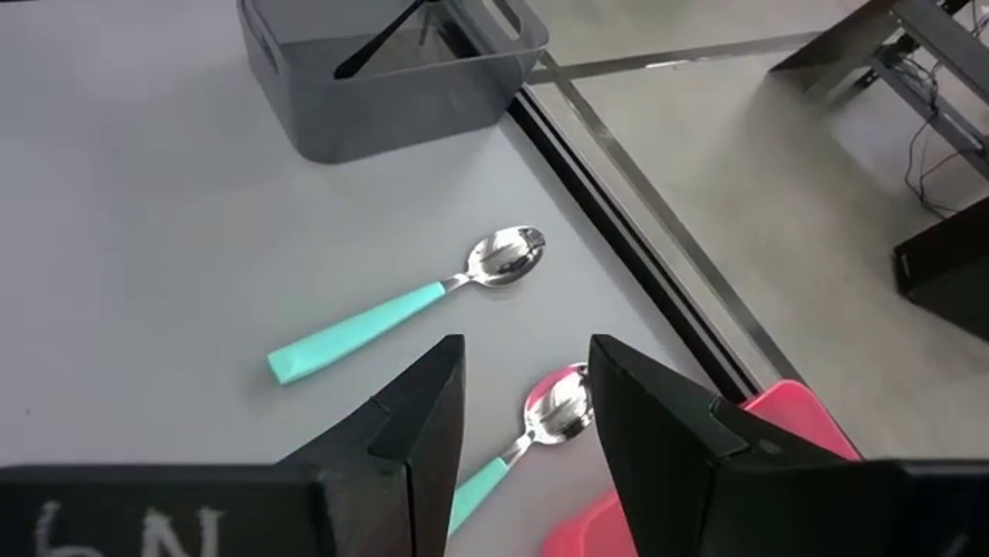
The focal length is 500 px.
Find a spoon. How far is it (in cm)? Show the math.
Position in the image: (506, 254)
Endpoints: (274, 372), (542, 238)
Span in the image = sqrt((542 - 274)**2 + (372 - 238)**2) = 300 px
Physical span ~ 18.9 cm
Distance = focal length * physical span / span in the image = 500 * 18.9 / 300 = 31.5 cm
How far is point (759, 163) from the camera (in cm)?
206.2
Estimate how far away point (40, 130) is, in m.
0.295
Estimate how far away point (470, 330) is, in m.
0.322
